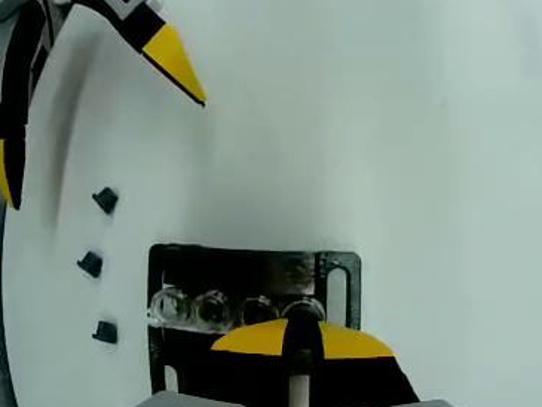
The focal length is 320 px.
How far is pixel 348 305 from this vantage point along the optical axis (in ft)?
0.62

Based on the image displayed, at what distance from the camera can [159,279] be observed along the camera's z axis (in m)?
0.20

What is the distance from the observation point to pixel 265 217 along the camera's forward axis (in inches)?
8.11

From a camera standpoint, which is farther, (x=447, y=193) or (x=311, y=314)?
(x=447, y=193)

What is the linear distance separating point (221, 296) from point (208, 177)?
0.296 ft

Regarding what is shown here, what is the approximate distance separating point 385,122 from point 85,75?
272 mm

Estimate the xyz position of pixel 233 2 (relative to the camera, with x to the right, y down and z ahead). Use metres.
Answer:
(-0.037, -0.181, 0.243)

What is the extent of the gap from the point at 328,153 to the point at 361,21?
0.13 m

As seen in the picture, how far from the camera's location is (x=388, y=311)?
187 mm

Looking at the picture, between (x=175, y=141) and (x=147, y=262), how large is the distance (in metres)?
0.09

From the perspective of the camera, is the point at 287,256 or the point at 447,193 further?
the point at 447,193

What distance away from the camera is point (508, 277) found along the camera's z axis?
0.18 m

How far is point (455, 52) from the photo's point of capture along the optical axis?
213 mm

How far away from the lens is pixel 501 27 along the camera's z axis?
0.700 ft

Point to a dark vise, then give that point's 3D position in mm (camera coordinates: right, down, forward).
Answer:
(340, 274), at (43, 45, 193)

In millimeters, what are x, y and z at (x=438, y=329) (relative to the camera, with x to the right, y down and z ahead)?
(111, 88, 180)

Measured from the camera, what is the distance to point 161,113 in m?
0.23

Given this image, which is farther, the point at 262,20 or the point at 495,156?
the point at 262,20
